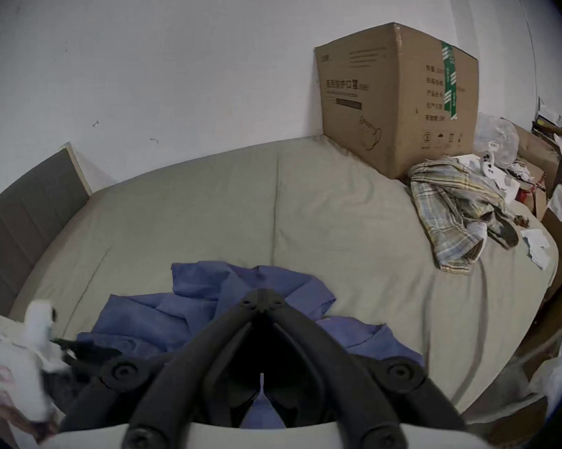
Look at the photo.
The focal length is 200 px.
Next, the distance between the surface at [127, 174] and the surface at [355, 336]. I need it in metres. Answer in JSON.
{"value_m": 1.273}
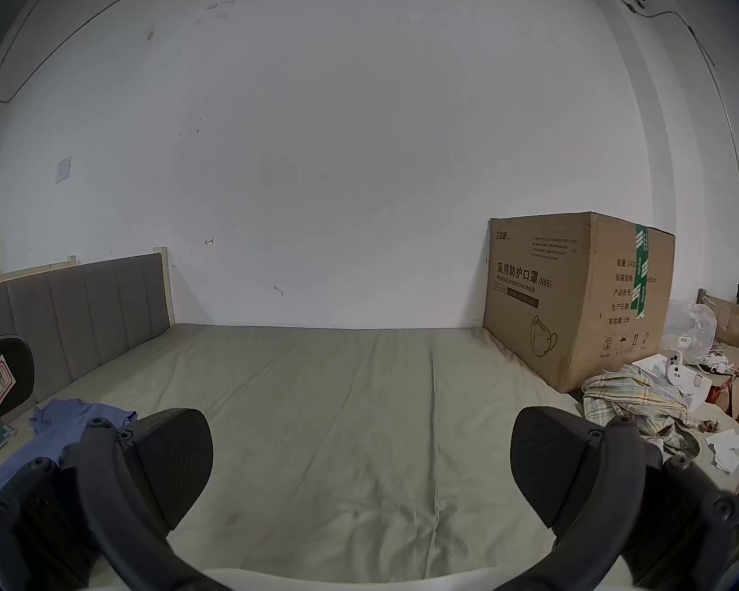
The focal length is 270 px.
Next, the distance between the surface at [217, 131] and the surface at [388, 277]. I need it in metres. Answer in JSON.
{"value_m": 1.031}
